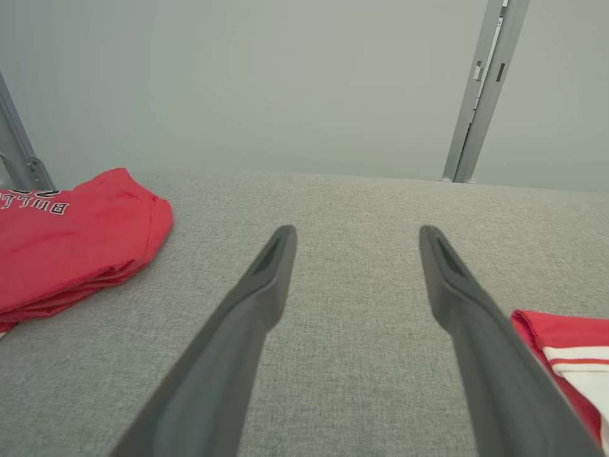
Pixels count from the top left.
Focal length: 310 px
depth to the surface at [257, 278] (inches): 3.3
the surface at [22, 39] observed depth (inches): 24.9
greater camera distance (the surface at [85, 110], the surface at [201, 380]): surface at [85, 110]
